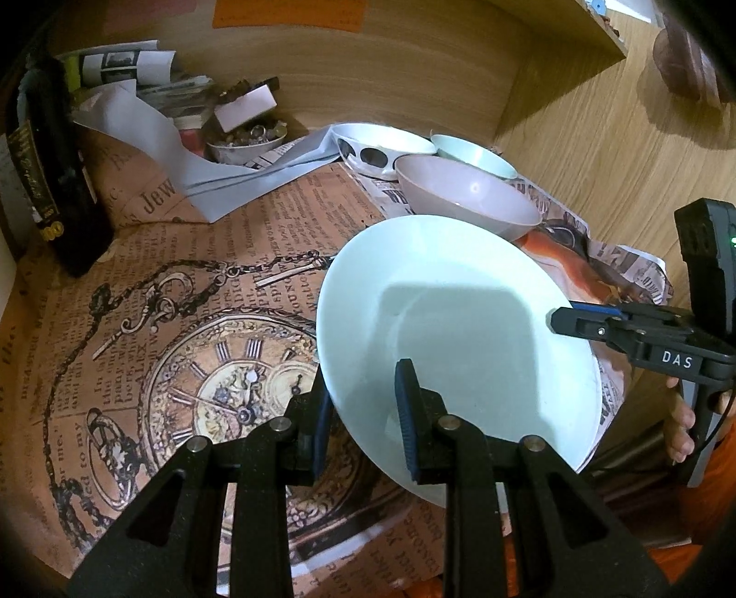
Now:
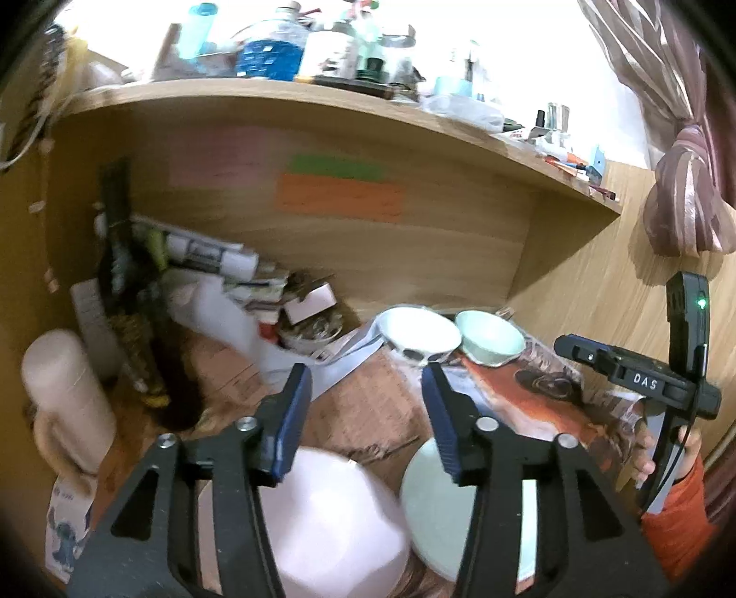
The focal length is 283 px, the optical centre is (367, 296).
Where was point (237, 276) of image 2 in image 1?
[154, 77]
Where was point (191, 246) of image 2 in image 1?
[106, 58]
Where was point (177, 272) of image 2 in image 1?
[91, 89]
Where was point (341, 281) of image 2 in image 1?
[288, 93]
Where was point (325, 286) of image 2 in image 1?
[265, 87]
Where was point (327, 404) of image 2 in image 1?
[254, 210]
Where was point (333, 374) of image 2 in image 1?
[270, 182]
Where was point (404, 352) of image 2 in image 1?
[361, 154]
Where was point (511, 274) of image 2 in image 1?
[498, 111]
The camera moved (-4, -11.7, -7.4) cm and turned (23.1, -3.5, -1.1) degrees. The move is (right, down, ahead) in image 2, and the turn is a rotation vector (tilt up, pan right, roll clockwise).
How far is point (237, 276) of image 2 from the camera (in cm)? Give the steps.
Match in image 1: (154, 77)
Lens distortion: too large to triangulate
Estimated depth ≈ 30.6 cm
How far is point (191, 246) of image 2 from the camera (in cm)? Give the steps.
Match in image 1: (106, 58)
Lens distortion: too large to triangulate
Estimated depth ≈ 26.5 cm
